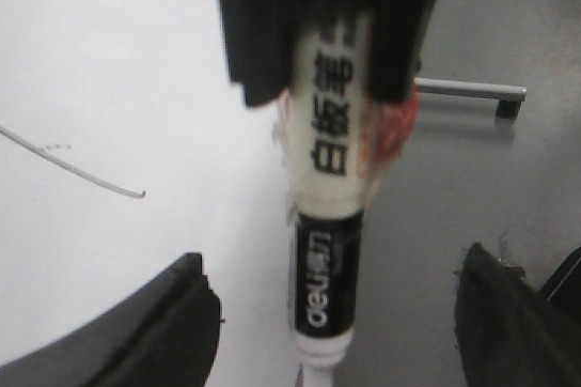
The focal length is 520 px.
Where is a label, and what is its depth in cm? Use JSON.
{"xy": [328, 244], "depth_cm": 10.1}
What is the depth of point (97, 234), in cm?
30.8
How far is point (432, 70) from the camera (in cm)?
146.3
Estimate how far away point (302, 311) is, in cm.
11.0
